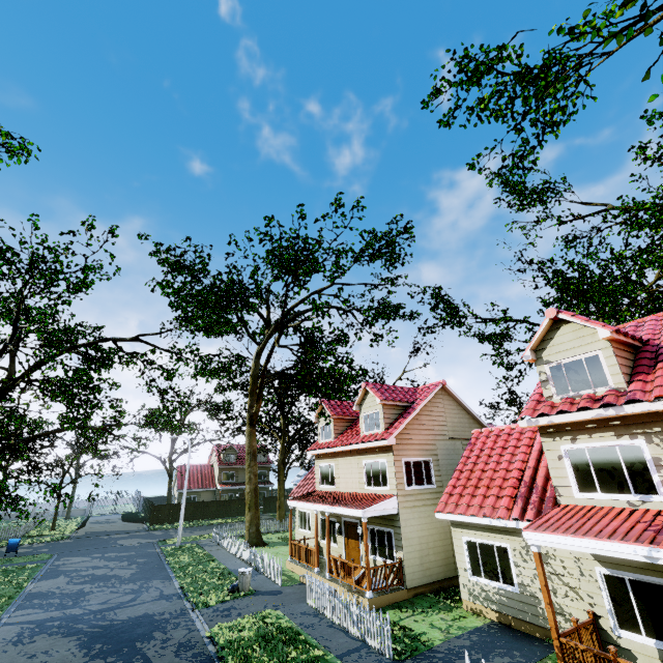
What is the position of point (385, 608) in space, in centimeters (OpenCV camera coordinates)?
(213, 1084, 1297)

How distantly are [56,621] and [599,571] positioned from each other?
19.6m

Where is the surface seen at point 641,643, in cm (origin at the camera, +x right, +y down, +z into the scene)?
(722, 727, 772)

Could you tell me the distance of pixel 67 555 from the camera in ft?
82.7

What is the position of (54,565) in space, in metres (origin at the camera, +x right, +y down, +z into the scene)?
(-18.89, 15.92, 22.59)

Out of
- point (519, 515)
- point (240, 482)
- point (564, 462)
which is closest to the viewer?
point (564, 462)

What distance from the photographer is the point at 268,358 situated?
91.1ft

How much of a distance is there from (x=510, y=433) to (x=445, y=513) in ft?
15.0

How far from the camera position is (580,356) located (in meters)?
9.77

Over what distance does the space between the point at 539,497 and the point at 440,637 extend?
5.47 meters

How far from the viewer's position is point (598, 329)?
30.4 feet

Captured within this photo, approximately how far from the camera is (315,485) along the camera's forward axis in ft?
78.2

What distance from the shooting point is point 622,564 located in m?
8.23

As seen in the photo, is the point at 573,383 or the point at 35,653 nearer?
the point at 573,383

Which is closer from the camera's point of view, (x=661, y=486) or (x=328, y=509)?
(x=661, y=486)

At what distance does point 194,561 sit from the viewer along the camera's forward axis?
21.5 metres

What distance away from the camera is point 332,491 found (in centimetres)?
1977

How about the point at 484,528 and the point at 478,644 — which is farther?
the point at 484,528

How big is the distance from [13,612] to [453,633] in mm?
18556

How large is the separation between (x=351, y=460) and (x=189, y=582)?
10483 millimetres

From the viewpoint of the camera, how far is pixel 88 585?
1786 cm

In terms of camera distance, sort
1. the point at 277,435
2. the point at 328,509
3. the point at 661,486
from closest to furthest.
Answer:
the point at 661,486
the point at 328,509
the point at 277,435

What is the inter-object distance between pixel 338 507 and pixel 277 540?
1489 cm
